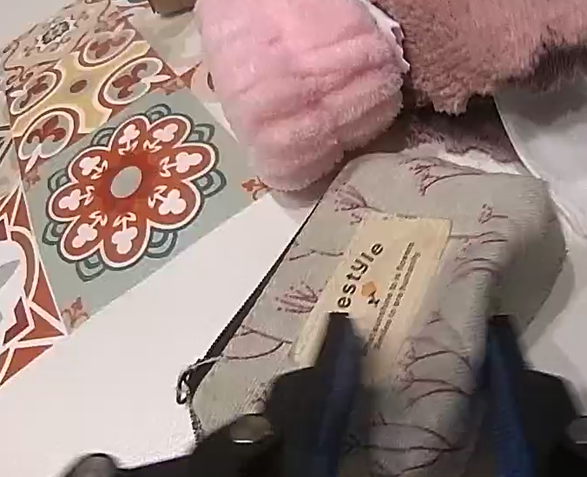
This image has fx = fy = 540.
**Next: point (322, 155) or point (475, 256), which is closer to the camera? Tell me briefly.**
Point (322, 155) and point (475, 256) differ in depth, and the closer of them is point (475, 256).

**Measure point (561, 414) to point (475, 256), straight line. Give it in inches. Tell me briefly.**
Going straight from point (561, 414) to point (475, 256) covers 2.0 in.

**If you measured straight from point (93, 367) to point (537, 12) with a ruler, what would you get (inches)? Tell me briefly.**
As the crow flies, point (93, 367) to point (537, 12) is 6.6 in.

